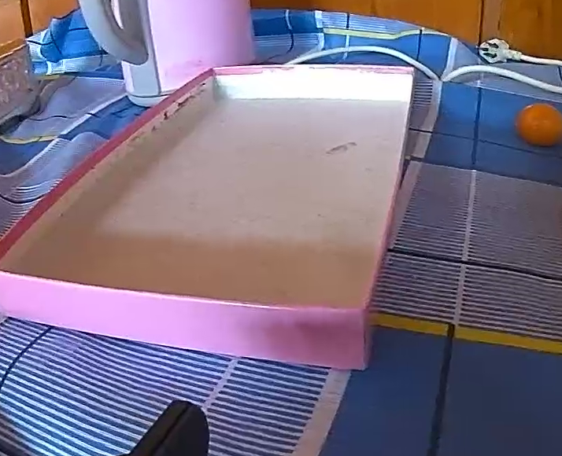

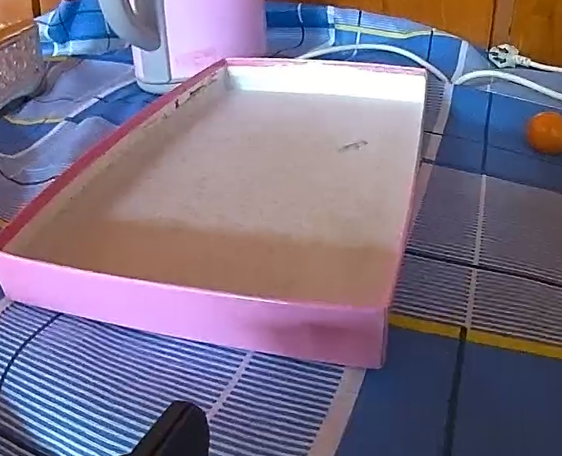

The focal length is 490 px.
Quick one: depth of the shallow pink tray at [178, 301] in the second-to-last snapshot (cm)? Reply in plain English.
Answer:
Roughly 16cm from the viewpoint.
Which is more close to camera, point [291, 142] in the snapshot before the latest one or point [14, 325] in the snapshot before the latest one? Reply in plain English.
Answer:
Point [14, 325] in the snapshot before the latest one is closest.
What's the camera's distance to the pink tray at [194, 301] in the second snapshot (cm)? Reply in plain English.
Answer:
Maybe 17cm.
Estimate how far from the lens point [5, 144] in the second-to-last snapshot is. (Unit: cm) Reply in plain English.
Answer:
About 47cm from the camera.
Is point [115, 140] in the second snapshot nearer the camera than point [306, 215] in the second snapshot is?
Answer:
no
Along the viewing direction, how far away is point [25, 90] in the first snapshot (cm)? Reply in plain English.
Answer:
Roughly 53cm.
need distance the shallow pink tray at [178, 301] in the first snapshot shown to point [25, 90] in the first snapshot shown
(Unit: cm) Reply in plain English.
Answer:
Around 51cm.
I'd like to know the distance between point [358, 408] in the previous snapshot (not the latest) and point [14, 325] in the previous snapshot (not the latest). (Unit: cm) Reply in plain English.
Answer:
About 17cm.
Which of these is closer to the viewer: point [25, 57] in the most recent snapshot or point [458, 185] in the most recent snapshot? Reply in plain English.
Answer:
Point [458, 185] in the most recent snapshot is in front.
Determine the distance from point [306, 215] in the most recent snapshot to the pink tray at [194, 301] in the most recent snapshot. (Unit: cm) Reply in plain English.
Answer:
Close to 10cm.
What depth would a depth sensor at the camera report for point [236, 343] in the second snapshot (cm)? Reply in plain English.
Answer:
Roughly 17cm.
